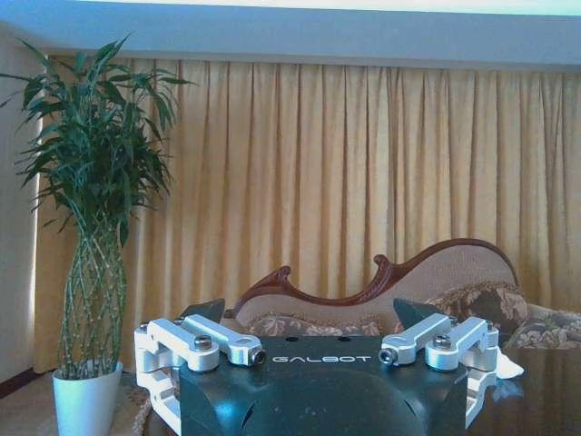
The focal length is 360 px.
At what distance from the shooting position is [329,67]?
2.652 meters

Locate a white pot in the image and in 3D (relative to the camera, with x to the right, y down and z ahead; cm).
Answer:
(86, 400), at (-102.9, 89.2, 177.1)

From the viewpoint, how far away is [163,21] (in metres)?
2.026

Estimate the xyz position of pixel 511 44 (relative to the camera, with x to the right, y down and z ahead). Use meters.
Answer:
(1.347, -1.094, 2.175)

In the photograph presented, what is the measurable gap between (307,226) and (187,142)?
1072mm

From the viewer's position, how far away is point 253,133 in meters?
2.629

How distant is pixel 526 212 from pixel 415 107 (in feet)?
3.764

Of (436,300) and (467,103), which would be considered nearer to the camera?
(436,300)

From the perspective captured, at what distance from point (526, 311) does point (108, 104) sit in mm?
2494

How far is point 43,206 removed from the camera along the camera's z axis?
254.2cm

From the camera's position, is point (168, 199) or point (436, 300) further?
point (168, 199)

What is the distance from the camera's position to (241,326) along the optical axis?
1.872 metres

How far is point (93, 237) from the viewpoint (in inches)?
73.69

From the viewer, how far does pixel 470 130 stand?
105.36 inches

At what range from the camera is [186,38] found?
2.226m

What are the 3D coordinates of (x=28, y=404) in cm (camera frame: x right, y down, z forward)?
(-160.9, 111.5, 216.2)

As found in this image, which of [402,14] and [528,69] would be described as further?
[528,69]

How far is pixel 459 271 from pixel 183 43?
2211 mm
